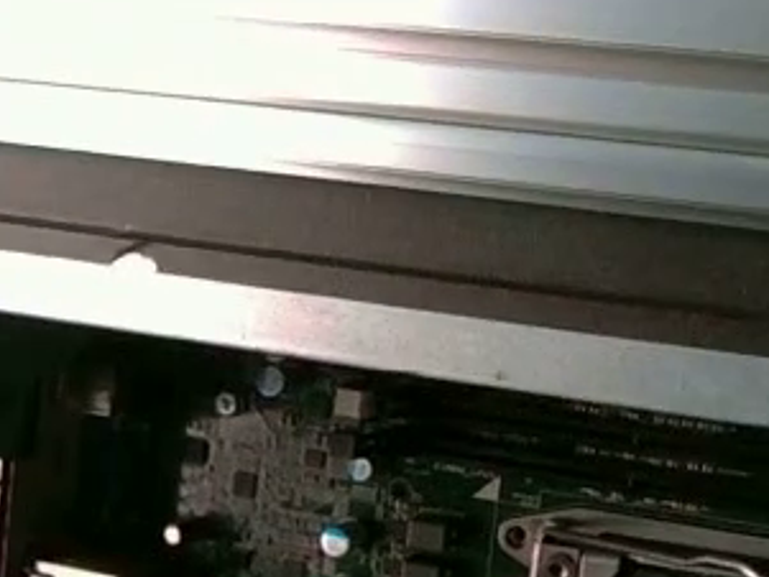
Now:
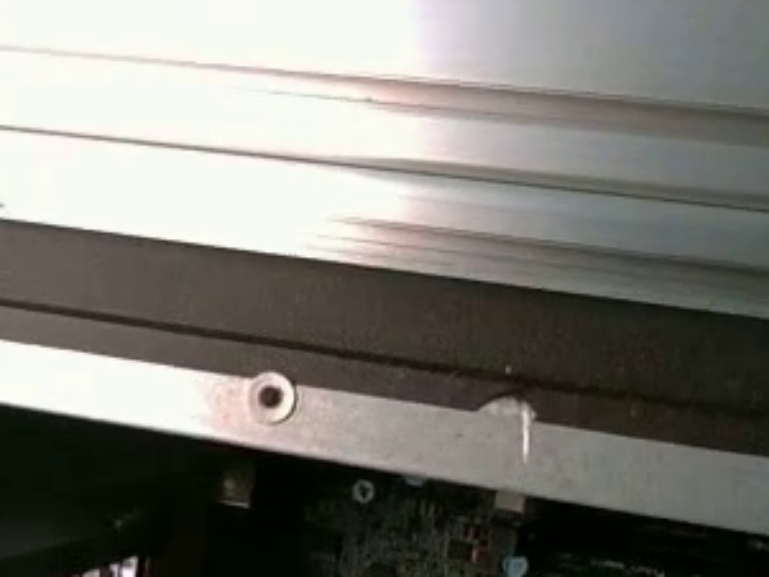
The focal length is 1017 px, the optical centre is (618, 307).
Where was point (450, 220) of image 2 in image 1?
[314, 149]
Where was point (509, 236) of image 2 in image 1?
[368, 163]
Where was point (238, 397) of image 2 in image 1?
out of view
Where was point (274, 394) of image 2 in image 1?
out of view
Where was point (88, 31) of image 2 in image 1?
out of view
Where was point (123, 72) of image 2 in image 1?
[14, 11]
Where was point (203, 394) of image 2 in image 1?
out of view
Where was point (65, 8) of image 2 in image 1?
out of view
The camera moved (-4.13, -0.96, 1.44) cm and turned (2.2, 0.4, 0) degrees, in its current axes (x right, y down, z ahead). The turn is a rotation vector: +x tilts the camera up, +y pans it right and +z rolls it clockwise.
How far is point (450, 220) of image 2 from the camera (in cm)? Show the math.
Same point in image 1: (314, 149)
Lens distortion: small
Without the rotation = (314, 149) rotated by (-2.2, -0.4, 0) degrees = (308, 188)
Shift in x = 308 - 450 = -142 px
Pixels from centre = 308 - 618 = -310 px
Depth = (focal length · move right - pixels from centre · move ahead) / shift = (1017 · (-4.13) - (-310) · 1.44) / (-142) = (-4200.21 - (-446.4)) / (-142) = -3753.81 / (-142) = 26.4 cm
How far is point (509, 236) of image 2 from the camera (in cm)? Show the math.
Same point in image 1: (368, 163)
Lens distortion: small
Without the rotation = (368, 163) rotated by (-2.2, -0.4, 0) degrees = (362, 202)
Shift in x = 362 - 509 = -147 px
Pixels from centre = 362 - 618 = -256 px
Depth = (focal length · move right - pixels from centre · move ahead) / shift = (1017 · (-4.13) - (-256) · 1.44) / (-147) = (-4200.21 - (-368.64)) / (-147) = -3831.57 / (-147) = 26.1 cm
